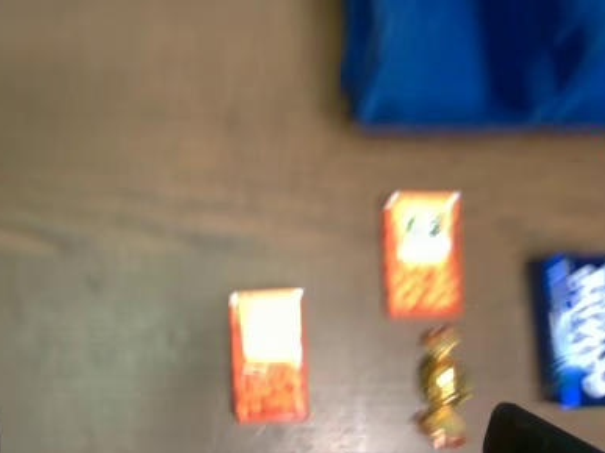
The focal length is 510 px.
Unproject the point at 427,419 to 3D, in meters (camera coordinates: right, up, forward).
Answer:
(0.065, -0.103, 0.277)

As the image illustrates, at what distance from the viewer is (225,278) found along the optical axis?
0.28m

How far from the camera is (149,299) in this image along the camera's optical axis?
267 millimetres

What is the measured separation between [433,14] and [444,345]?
0.18 metres

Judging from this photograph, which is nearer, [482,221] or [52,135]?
[52,135]

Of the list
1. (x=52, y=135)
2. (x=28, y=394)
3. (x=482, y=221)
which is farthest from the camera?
(x=482, y=221)

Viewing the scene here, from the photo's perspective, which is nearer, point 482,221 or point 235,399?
point 235,399

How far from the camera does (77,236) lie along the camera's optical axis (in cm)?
26.9

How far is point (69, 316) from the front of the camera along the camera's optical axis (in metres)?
0.26

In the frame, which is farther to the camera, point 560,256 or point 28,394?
point 560,256

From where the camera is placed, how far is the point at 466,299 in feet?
0.97

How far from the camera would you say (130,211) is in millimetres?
277

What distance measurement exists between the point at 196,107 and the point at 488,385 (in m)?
0.23

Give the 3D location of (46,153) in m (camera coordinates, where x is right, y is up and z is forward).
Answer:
(-0.148, 0.042, 0.277)

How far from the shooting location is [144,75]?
0.30 metres

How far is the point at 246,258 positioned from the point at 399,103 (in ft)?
0.39

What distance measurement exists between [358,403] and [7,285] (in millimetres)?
201

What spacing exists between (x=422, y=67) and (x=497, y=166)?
0.252 feet

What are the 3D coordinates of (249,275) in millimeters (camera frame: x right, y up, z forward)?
(-30, -27, 280)

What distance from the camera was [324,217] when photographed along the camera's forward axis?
0.967ft

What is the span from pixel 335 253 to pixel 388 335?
0.05 meters

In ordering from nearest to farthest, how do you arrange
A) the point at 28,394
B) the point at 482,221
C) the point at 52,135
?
the point at 28,394, the point at 52,135, the point at 482,221

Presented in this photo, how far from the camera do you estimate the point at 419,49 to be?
0.962ft
